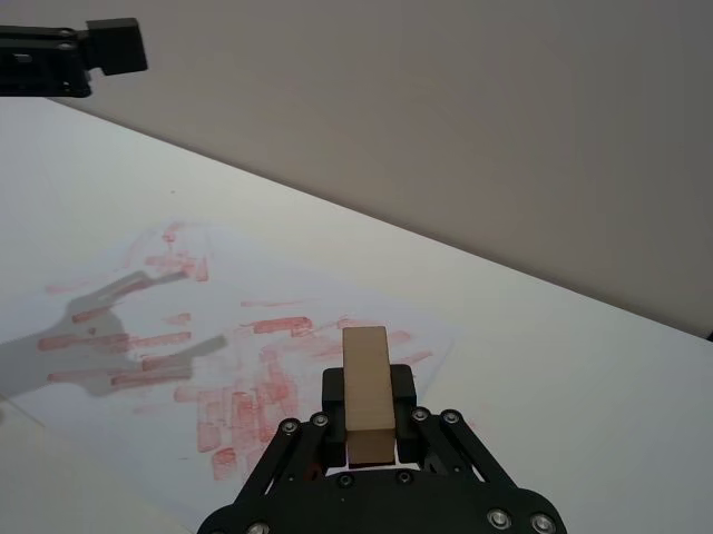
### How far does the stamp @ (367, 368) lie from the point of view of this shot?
Approximately 158 mm.

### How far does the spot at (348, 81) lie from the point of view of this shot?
Approximately 424 mm.

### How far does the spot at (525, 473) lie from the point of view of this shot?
Approximately 248 mm.

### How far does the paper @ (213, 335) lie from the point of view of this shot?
Approximately 306 mm.

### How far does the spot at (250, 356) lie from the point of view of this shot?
Approximately 293 mm.

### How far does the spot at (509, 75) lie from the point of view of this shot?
Approximately 360 mm.

